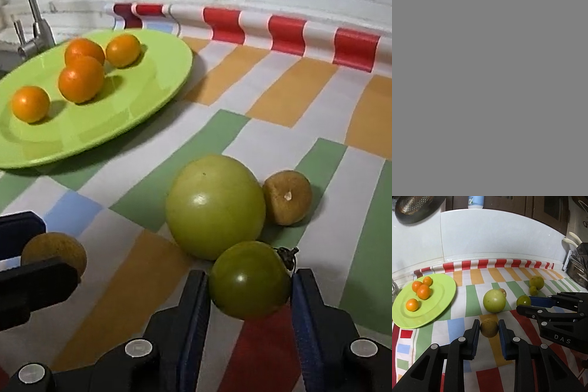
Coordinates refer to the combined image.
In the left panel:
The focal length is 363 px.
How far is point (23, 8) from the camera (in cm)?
49.9
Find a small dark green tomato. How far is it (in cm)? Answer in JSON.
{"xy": [249, 279], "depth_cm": 11.1}
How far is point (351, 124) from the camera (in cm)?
25.1
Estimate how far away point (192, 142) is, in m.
0.24
